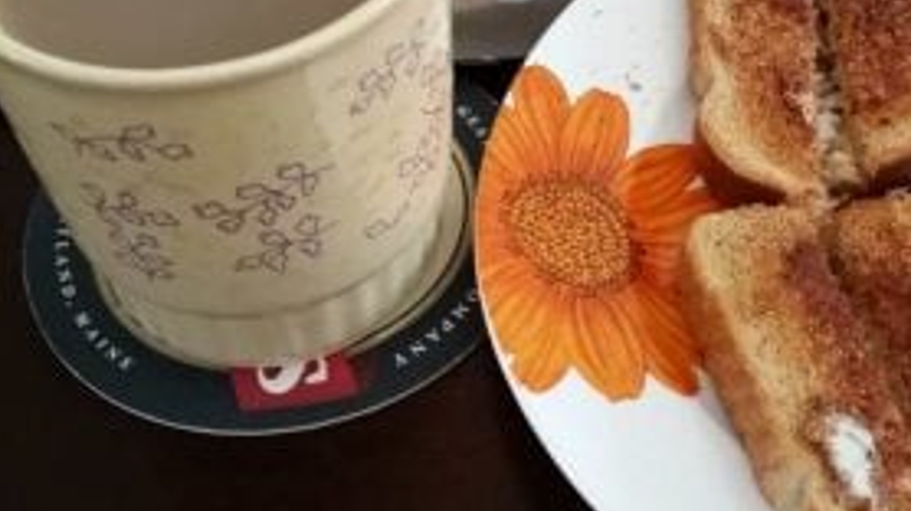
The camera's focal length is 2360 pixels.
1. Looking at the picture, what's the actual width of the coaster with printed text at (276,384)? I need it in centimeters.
8.9
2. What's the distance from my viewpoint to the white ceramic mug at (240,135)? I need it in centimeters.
42.9
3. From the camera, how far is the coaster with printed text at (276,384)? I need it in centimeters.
49.1
